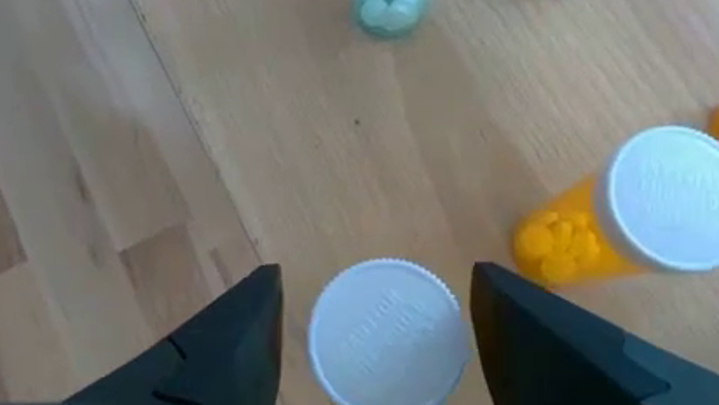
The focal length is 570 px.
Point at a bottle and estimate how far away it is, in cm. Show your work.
Position in the image: (657, 215)
Opposite edges: (626, 144), (638, 271)
Apparent size = √((638 - 626)² + (271 - 144)²) = 128 px
Real size ≈ 2.2 cm
Depth = focal length × real size / apparent size = 570 × 2.2 / 128 = 9.8 cm
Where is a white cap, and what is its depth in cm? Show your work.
Position in the image: (388, 336)
Opposite edges: (315, 304), (459, 376)
Apparent size = √((459 - 315)² + (376 - 304)²) = 161 px
Real size ≈ 2.5 cm
Depth = focal length × real size / apparent size = 570 × 2.5 / 161 = 8.9 cm
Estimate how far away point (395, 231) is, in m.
0.161
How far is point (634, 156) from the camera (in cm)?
9.9
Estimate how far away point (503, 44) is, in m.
0.179
